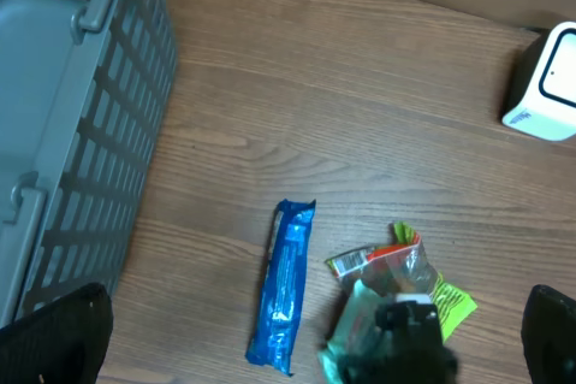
Prompt: For a student exercise: find the displacement, in the gripper frame, from the fingertips to the blue packet at pixel (271, 347). Answer in a sentence.
Response: I can touch the blue packet at pixel (271, 347) with my fingertips by moving 4.3 centimetres to the left, 28.5 centimetres down and 22.1 centimetres forward.

Prompt: how far in front of the tool tip is the barcode at pixel (351, 261), along the approach
Answer in a sentence.
Response: Along where the gripper points, the separation between its tips and the barcode at pixel (351, 261) is 29.1 centimetres.

Prompt: How should I move, left or right, to get my gripper in line with the barcode at pixel (351, 261)? Answer in a sentence.
Response: To bring the tool in line with the barcode at pixel (351, 261), nudge it right.

